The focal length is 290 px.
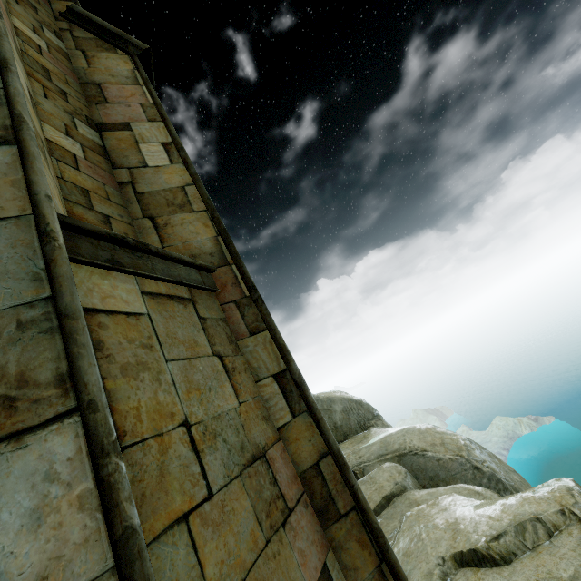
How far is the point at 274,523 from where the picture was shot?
6.25 ft

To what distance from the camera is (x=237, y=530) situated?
165cm

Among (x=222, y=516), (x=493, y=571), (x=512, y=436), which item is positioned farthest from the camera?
(x=512, y=436)

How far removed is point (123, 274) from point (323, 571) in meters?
2.51

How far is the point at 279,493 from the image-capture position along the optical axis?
210 centimetres

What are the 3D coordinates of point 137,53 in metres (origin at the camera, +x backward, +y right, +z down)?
(-4.62, -2.43, -3.78)

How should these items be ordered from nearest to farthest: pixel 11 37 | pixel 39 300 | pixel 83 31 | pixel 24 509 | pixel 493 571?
pixel 24 509 < pixel 39 300 < pixel 493 571 < pixel 11 37 < pixel 83 31

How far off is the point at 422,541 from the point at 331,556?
1553mm

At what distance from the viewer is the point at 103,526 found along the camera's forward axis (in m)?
1.04

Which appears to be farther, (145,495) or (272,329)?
(272,329)

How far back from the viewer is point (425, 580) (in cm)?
262

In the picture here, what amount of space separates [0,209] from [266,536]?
238cm

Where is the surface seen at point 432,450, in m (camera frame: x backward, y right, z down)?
(-6.57, 3.21, 3.62)

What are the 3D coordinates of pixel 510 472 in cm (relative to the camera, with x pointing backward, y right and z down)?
(-614, 465, 385)

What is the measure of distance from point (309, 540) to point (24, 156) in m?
3.07

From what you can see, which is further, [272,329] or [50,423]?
[272,329]

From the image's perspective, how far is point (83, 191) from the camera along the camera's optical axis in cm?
275

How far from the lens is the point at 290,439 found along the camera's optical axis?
252cm

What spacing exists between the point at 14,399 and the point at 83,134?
3346 millimetres

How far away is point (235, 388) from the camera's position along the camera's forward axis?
2.38 meters

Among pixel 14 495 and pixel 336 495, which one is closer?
pixel 14 495

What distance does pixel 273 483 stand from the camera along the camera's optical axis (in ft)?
6.93

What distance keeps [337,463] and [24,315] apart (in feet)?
7.92
